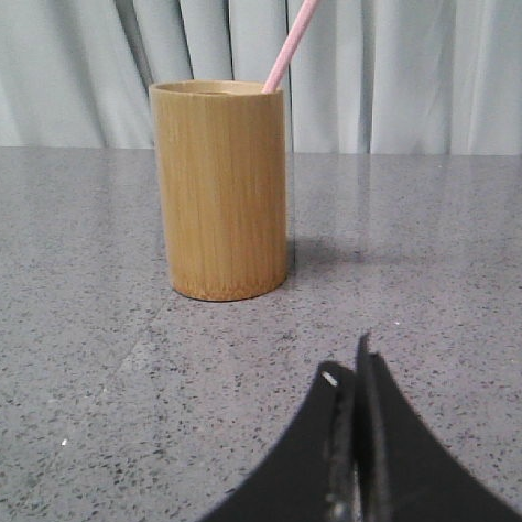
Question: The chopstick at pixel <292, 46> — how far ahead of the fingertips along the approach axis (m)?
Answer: 0.245m

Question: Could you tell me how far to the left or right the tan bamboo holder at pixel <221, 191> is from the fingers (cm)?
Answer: 7.7cm to the left

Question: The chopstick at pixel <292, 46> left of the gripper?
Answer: yes

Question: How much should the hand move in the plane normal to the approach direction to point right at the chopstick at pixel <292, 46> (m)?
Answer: 0.034m to the left, 0.071m up

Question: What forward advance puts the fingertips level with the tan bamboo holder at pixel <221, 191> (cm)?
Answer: 21.8cm

